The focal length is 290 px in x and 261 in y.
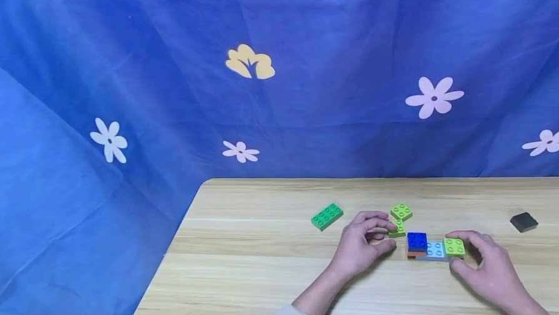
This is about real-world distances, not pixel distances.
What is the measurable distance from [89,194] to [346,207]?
441 millimetres

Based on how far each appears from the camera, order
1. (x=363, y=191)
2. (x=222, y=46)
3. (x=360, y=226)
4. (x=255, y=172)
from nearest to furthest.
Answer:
(x=222, y=46) → (x=360, y=226) → (x=363, y=191) → (x=255, y=172)

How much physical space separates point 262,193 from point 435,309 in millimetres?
442

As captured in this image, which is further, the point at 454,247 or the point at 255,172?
the point at 255,172

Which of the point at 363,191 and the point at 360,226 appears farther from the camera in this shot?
the point at 363,191

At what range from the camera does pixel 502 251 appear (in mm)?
405

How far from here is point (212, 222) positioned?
2.176ft

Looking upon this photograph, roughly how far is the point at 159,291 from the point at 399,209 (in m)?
0.491

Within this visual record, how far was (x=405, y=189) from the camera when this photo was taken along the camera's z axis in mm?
613

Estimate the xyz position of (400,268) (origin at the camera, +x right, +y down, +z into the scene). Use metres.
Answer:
(0.215, 0.222, 0.489)

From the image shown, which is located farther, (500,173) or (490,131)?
(500,173)

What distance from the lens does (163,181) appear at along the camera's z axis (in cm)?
64.6

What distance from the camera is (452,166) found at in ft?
1.941

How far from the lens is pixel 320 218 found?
0.589 meters

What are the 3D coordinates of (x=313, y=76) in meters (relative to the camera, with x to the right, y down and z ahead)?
(0.052, -0.134, 0.448)

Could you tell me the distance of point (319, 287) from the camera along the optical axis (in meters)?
0.449

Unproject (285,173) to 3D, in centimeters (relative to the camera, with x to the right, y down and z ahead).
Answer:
(1.6, 4.1, 70.1)

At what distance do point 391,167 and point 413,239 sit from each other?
0.199 meters

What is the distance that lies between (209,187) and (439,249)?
1.758 feet

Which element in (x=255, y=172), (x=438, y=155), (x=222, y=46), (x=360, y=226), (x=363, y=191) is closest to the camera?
(x=222, y=46)

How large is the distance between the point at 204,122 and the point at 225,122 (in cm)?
4.4

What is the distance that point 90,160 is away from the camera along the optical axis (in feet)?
1.562

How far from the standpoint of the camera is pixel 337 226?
0.586 metres
